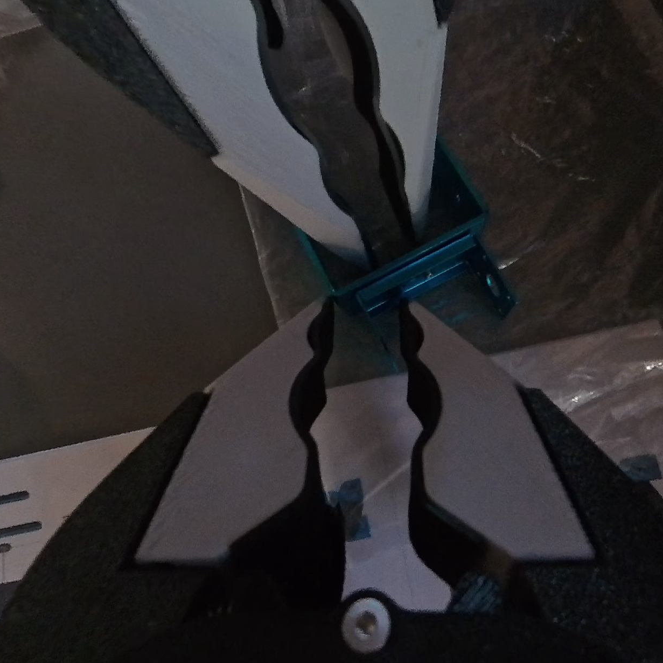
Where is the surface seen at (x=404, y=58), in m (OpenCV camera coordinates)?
(0.019, -0.068, 0.110)

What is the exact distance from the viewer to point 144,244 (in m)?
0.18

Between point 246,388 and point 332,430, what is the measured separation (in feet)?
0.20

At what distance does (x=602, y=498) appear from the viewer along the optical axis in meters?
0.07

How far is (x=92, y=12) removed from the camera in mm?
91

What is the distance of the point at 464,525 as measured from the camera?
0.06 metres

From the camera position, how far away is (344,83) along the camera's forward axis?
182 millimetres

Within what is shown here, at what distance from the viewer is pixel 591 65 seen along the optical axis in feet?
0.53

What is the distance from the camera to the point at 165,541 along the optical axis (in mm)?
66

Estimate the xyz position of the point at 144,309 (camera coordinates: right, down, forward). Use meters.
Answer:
(-0.071, -0.008, 0.176)

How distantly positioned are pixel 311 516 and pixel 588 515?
1.74 inches

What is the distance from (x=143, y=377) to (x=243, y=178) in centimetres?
9.0

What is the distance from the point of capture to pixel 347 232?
133 mm

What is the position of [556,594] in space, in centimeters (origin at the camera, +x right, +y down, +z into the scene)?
(3.0, 3.6, 5.5)

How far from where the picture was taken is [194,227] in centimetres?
18.0
